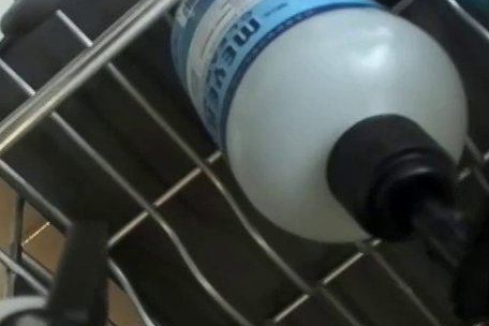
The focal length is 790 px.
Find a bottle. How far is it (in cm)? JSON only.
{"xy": [322, 85], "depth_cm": 20.1}
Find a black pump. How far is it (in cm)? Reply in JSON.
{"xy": [389, 167], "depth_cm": 18.0}
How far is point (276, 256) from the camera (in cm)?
36.6
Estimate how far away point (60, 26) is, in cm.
30.9
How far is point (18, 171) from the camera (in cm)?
33.3
